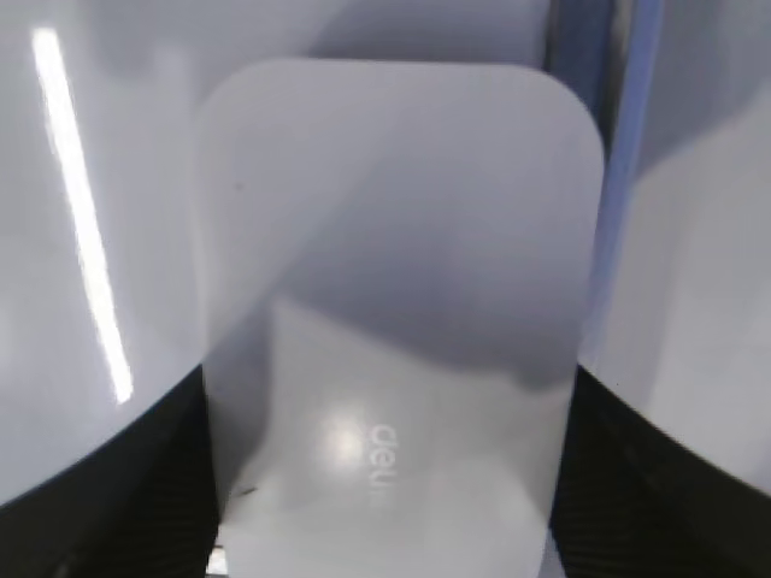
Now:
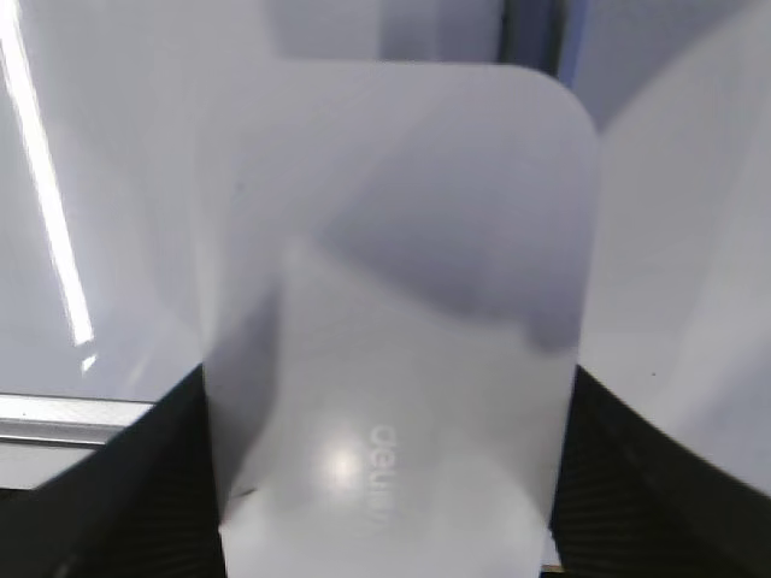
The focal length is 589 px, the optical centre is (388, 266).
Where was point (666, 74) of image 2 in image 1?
[684, 156]
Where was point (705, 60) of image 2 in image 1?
[725, 143]
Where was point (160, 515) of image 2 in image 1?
on the gripper
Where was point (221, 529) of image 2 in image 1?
moved
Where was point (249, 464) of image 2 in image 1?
moved
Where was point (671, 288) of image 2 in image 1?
[697, 375]
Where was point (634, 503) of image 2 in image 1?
on the gripper
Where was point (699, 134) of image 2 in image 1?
[721, 217]
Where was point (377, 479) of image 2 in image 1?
moved
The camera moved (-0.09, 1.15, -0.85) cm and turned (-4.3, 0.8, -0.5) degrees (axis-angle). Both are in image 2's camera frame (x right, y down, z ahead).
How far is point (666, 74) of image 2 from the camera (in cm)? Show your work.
Match in image 1: (684, 156)
Lens distortion: small
Without the rotation = (684, 156) rotated by (4.3, -0.8, 0.5) degrees = (680, 113)
Parallax in y = 113 − 74 = 39 px
Pixels from centre = 113 − 266 = -153 px
Depth = (focal length × move down − pixels from centre × move ahead) ÷ parallax = (589 × 1.15 − (-153) × (-0.85)) ÷ 39 = (677.35 − 130.05) ÷ 39 = 547.3 ÷ 39 = 14.0 cm
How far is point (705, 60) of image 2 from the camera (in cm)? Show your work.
Match in image 1: (725, 143)
Lens distortion: small
Without the rotation = (725, 143) rotated by (4.3, -0.8, 0.5) degrees = (722, 100)
Parallax in y = 100 − 60 = 40 px
Pixels from centre = 100 − 266 = -166 px
Depth = (focal length × move down − pixels from centre × move ahead) ÷ parallax = (589 × 1.15 − (-166) × (-0.85)) ÷ 40 = (677.35 − 141.1) ÷ 40 = 536.25 ÷ 40 = 13.4 cm
